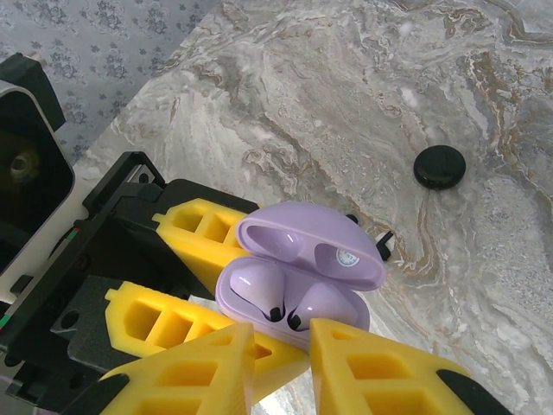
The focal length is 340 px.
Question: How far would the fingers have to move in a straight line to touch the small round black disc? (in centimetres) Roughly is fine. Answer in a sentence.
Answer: Measured from the fingertips, the small round black disc is 31 centimeters away.

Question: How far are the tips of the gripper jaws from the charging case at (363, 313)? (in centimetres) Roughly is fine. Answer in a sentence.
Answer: The distance from the fingertips to the charging case is 3 centimeters.

